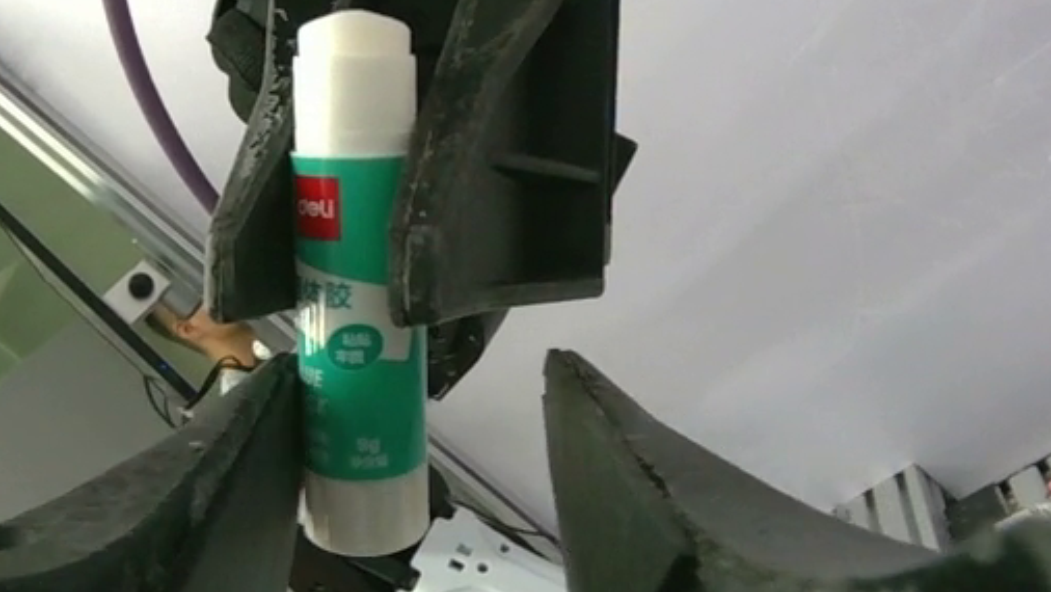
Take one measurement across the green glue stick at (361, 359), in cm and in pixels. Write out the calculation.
Actual size ≈ 7.9 cm
Opposite edges: (353, 11), (366, 555)
Apparent size = √((366 − 353)² + (555 − 11)²) = 544 px
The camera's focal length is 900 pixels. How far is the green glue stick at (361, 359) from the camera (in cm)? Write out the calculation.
Distance from the camera = focal length × actual size / apparent size = 900 × 7.9 / 544 = 13.1 cm
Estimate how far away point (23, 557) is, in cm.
6.6
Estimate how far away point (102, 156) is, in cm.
80.0
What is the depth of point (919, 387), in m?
0.686
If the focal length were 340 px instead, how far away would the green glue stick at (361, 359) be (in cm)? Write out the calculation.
Distance from the camera = focal length × actual size / apparent size = 340 × 7.9 / 544 = 4.9 cm
